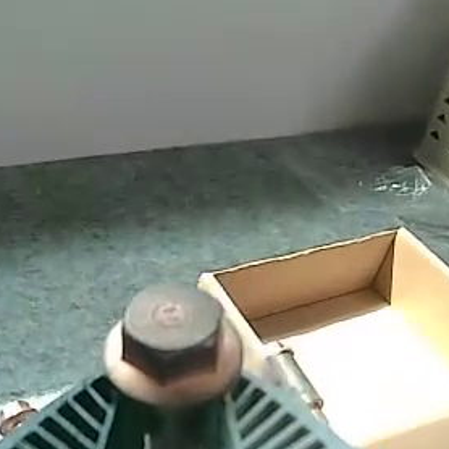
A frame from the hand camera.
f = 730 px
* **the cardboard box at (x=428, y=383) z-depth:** 0.429 metres
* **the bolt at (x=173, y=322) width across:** 0.015 metres
